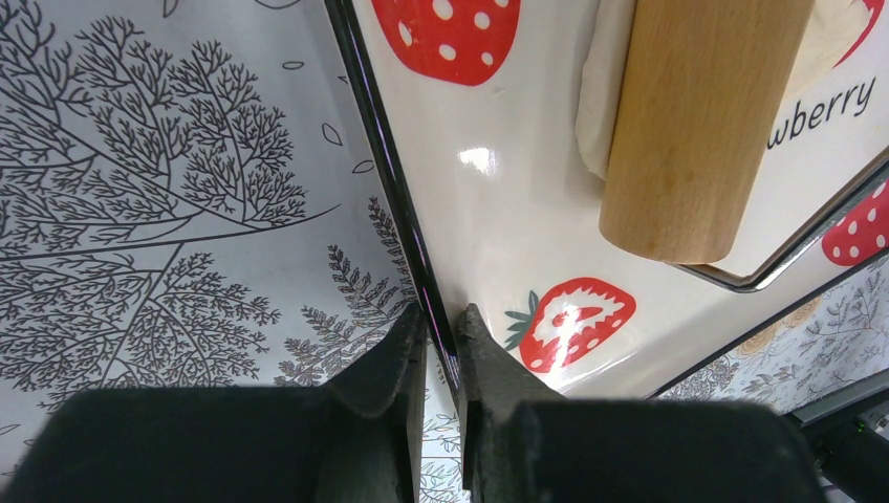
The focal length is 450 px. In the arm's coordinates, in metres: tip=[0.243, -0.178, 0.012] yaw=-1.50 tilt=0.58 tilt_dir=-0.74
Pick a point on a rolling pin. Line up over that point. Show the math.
Rolling pin: pixel (714, 47)
Spot straight below the gripper: (440, 312)
Gap right in the image ≈ 0.064 m
Gap up in the image ≈ 0.080 m
Image right, in the arm's axes = (cos(yaw), sin(yaw)) = (cos(-1.50), sin(-1.50)) = (0.071, -0.997)
Image up, in the arm's axes = (-sin(yaw), cos(yaw)) = (0.997, 0.071)
Move = gap right · image right + gap up · image up = 0.064 · (0.071, -0.997) + 0.080 · (0.997, 0.071) = (0.084, -0.058) m
Goal = tip + move = (0.243, -0.178) + (0.084, -0.058) = (0.327, -0.236) m
Distance to move = √(0.084² + (-0.058)²) = 0.102 m
Lined up before the move (within 0.02 m)? 0.102 ≥ 0.02, so no
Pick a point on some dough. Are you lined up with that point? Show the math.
Dough: pixel (825, 44)
Spot straight below the gripper: (440, 312)
Gap right in the image ≈ 0.150 m
Gap up in the image ≈ 0.079 m
Image right, in the arm's axes = (cos(yaw), sin(yaw)) = (cos(-1.50), sin(-1.50)) = (0.071, -0.997)
Image up, in the arm's axes = (-sin(yaw), cos(yaw)) = (0.997, 0.071)
Move = gap right · image right + gap up · image up = 0.150 · (0.071, -0.997) + 0.079 · (0.997, 0.071) = (0.089, -0.144) m
Goal = tip + move = (0.243, -0.178) + (0.089, -0.144) = (0.332, -0.322) m
Distance to move = √(0.089² + (-0.144)²) = 0.169 m
Lined up (within 0.02 m)? 0.169 ≥ 0.02, so no
